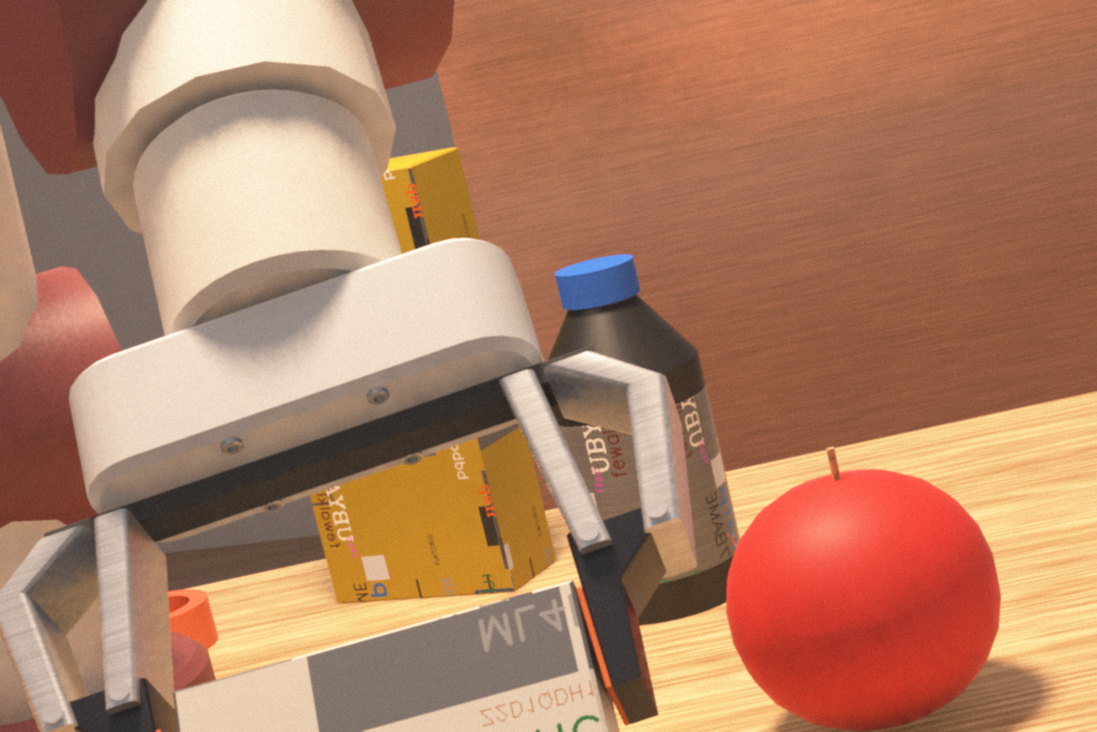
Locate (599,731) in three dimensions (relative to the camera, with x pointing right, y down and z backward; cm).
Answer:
(1.0, 7.3, -49.3)

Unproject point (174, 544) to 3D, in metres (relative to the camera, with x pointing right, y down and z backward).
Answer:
(-0.709, 0.339, -4.673)

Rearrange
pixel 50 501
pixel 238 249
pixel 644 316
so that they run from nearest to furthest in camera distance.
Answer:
pixel 238 249 < pixel 50 501 < pixel 644 316

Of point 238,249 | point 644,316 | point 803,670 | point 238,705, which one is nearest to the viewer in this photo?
point 238,705

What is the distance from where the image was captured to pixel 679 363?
90.7 centimetres

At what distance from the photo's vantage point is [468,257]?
549 mm

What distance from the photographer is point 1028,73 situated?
6.540 ft

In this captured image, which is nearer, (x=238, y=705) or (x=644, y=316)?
(x=238, y=705)

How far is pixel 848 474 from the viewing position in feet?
2.48

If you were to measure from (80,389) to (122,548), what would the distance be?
41mm

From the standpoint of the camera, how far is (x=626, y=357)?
2.958ft

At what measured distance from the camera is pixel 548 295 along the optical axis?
6.697 feet

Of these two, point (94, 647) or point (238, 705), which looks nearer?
point (238, 705)

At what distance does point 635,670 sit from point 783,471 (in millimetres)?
595

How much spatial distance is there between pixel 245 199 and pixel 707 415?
39.0cm

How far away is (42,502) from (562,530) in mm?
301

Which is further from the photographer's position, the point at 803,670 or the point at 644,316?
the point at 644,316

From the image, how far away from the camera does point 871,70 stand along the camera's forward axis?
6.551 ft

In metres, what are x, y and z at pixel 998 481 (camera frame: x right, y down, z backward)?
(0.182, 0.047, -0.996)

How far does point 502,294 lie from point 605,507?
1.218 feet

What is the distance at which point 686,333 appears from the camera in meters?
2.04

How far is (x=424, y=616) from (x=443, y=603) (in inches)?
0.57

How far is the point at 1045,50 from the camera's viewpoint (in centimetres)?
198.9
